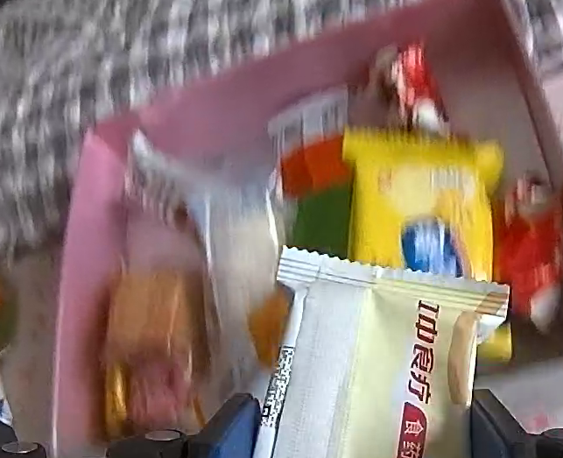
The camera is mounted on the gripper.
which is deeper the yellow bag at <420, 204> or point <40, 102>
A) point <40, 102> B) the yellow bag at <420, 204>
A)
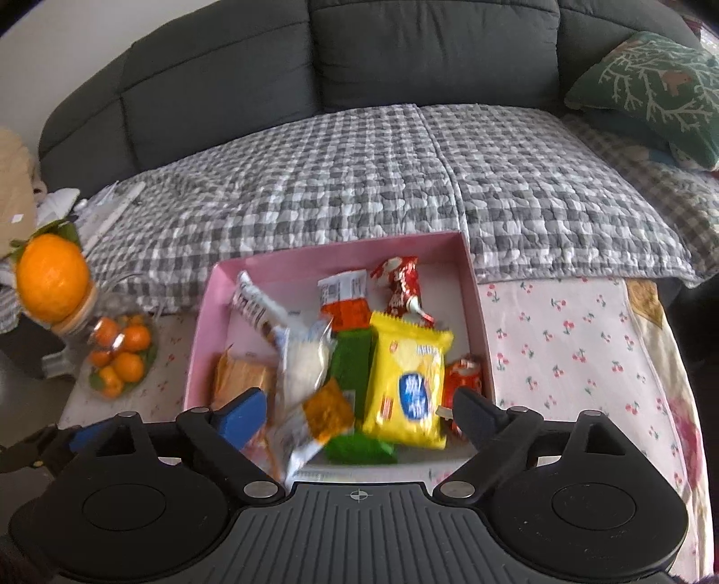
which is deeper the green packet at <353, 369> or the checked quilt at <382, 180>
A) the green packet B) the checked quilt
B)
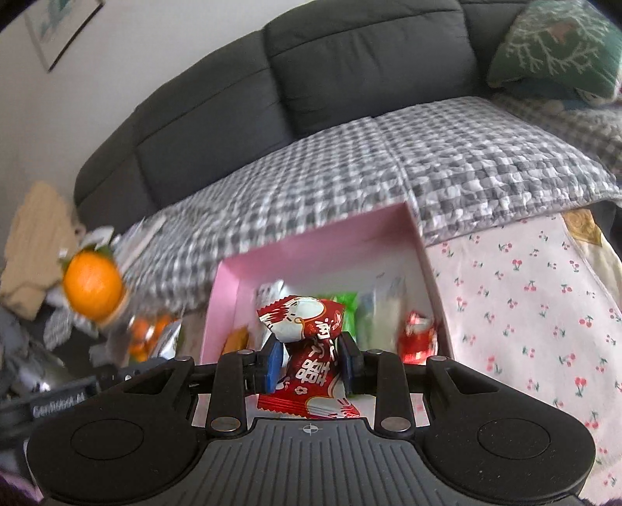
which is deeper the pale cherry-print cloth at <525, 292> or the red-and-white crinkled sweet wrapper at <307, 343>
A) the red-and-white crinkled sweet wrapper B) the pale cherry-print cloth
B)
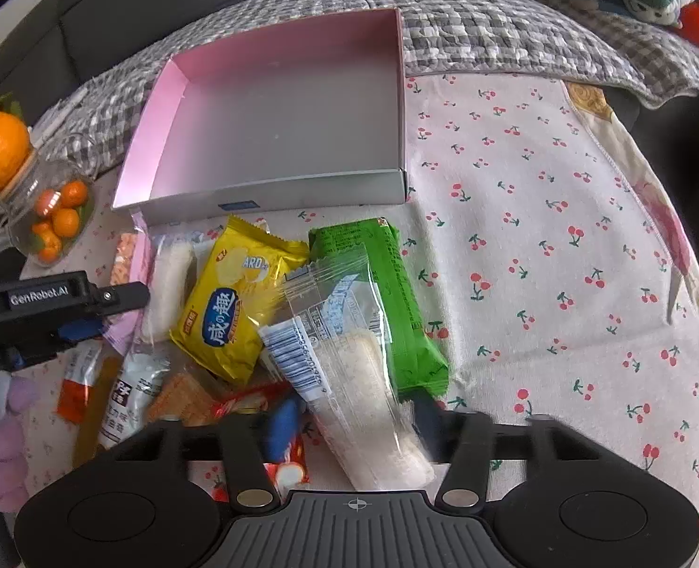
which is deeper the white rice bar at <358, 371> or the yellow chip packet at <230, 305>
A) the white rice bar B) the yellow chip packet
B)
